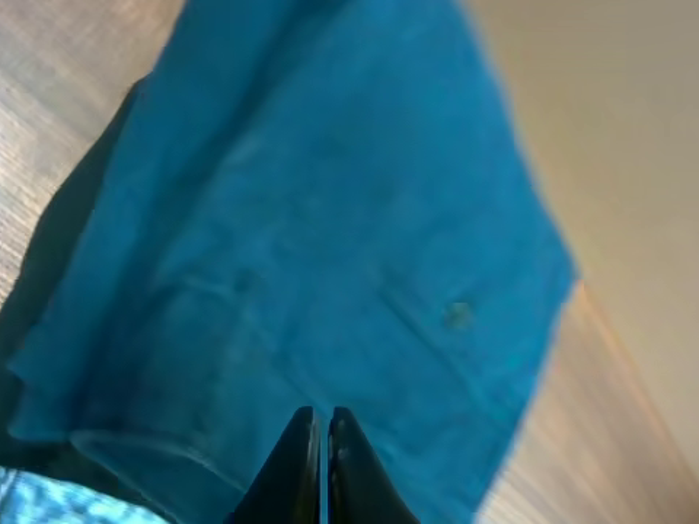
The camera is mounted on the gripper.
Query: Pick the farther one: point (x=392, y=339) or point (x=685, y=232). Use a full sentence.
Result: For point (x=392, y=339) versus point (x=685, y=232), the deeper object is point (x=685, y=232).
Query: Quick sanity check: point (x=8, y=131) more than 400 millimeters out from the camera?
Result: nope
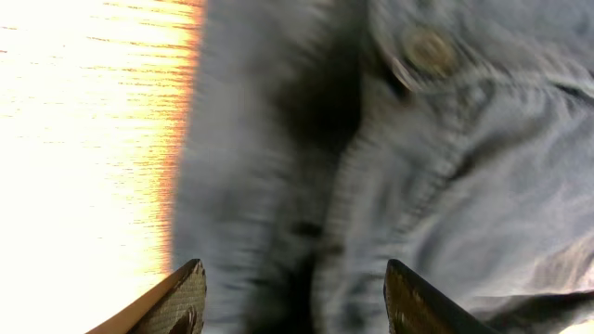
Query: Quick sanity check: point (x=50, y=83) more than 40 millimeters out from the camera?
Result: yep
